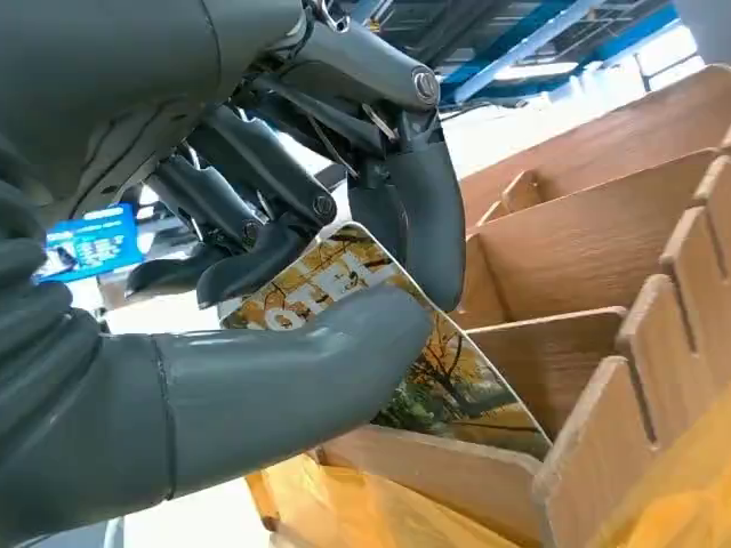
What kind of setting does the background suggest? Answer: An industrial-style indoor space
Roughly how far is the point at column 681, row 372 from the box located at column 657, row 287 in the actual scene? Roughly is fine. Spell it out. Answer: Two centimetres
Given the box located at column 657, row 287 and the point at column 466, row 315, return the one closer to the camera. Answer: The box located at column 657, row 287
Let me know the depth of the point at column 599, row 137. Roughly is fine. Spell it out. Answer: Twenty-one centimetres
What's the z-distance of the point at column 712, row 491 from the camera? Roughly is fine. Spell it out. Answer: Ten centimetres
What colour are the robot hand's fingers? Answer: The fingers are dark grey.
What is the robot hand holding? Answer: It is holding a flat, card-like item printed with a picture of autumn trees.
